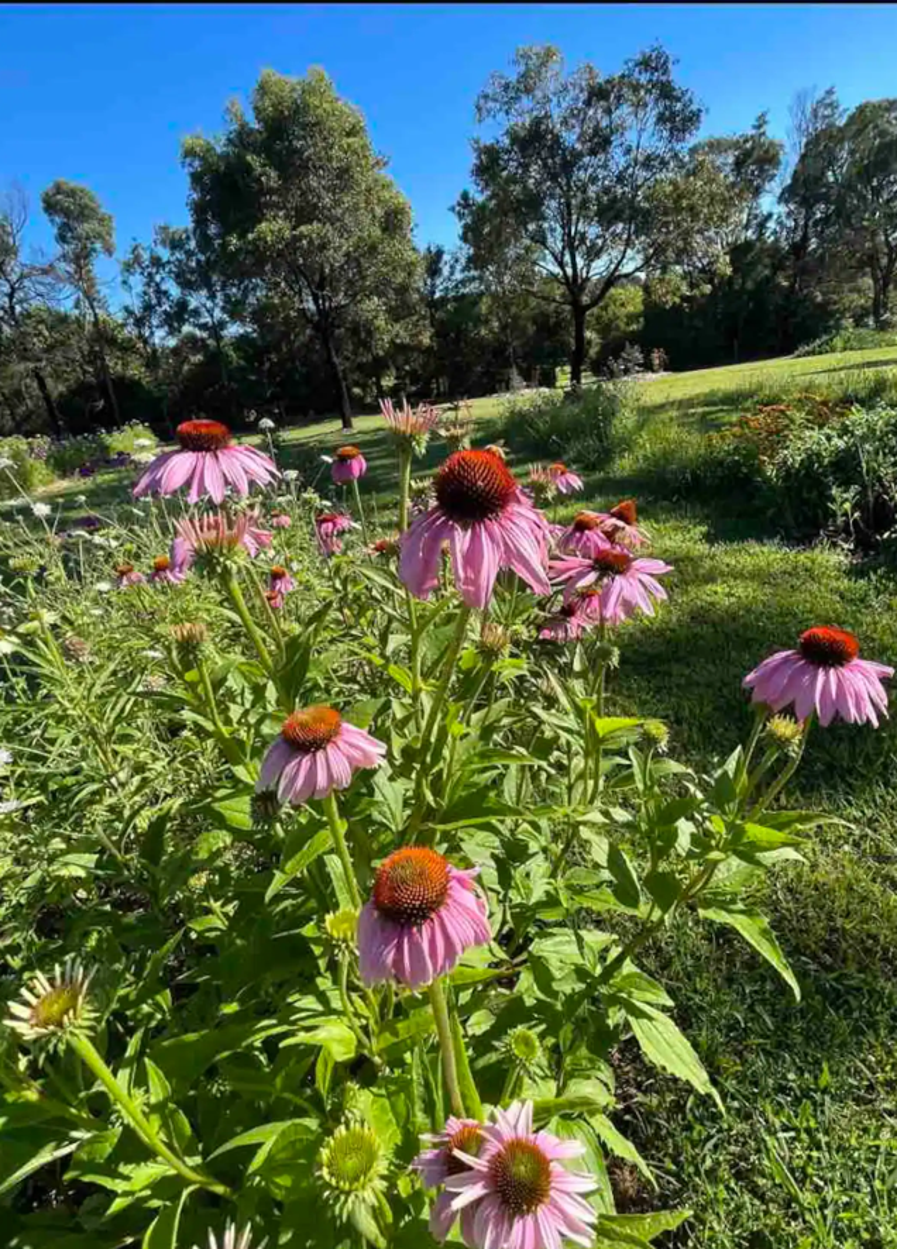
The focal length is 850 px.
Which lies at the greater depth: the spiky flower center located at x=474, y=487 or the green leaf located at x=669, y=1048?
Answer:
the green leaf
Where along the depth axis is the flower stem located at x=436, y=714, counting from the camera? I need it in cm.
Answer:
approximately 47.0 centimetres
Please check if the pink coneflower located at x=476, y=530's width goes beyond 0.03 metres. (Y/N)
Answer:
Y
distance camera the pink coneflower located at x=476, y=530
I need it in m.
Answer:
approximately 0.434 metres
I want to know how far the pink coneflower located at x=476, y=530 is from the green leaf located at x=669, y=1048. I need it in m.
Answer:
approximately 0.327 metres
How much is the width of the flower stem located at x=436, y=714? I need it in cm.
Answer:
approximately 0.6 centimetres
